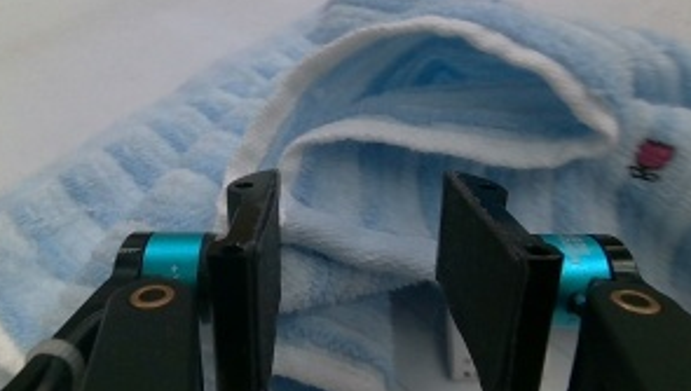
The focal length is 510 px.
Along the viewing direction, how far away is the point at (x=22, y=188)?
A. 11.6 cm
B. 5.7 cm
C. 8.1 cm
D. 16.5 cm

D

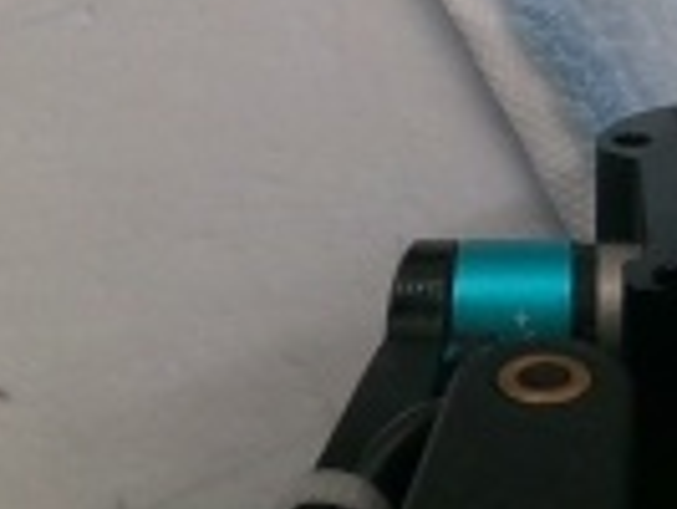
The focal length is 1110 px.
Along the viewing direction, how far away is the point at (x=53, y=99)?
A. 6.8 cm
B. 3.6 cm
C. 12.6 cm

C

